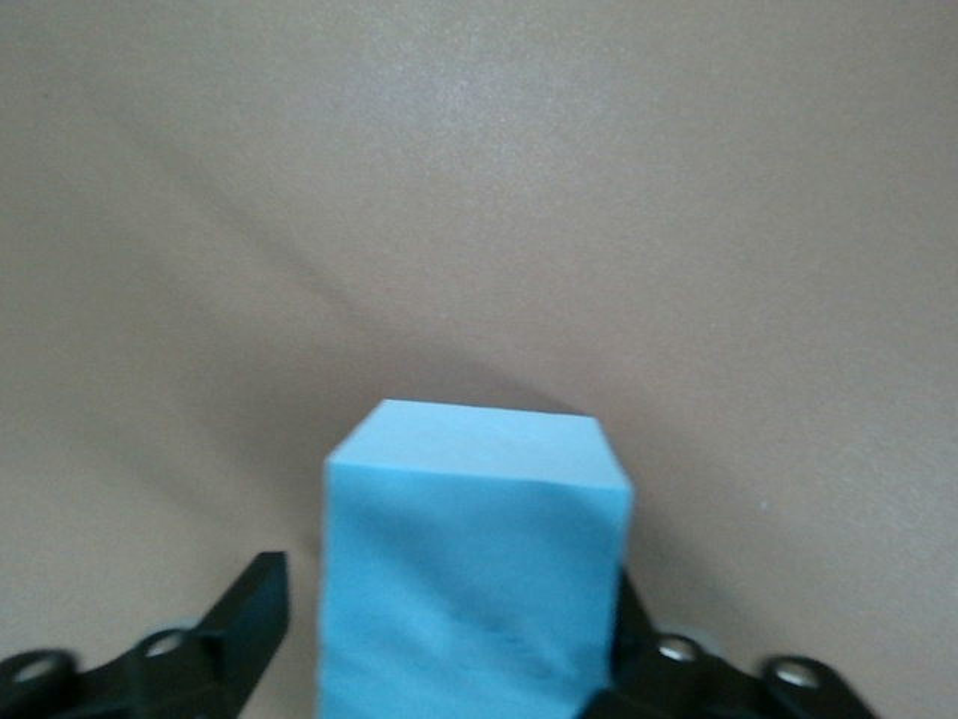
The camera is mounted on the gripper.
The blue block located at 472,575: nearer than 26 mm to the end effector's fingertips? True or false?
false

